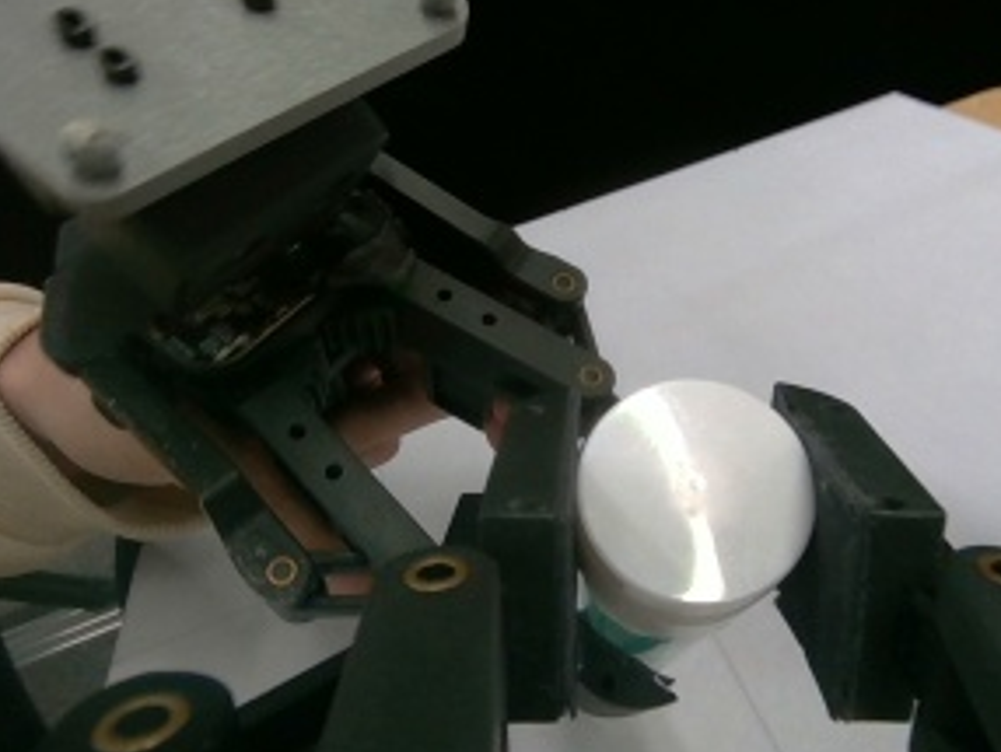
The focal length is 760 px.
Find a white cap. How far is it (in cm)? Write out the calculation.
Location: (694, 470)
Edges: (696, 382), (696, 627)
Size in the image = 627 − 382 = 245 px
Actual size ≈ 2.8 cm
Distance = focal length × actual size ÷ size in the image = 760 × 2.8 ÷ 245 = 8.7 cm
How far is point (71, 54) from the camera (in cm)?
10.2
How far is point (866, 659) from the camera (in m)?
0.08
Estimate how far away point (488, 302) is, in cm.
15.6
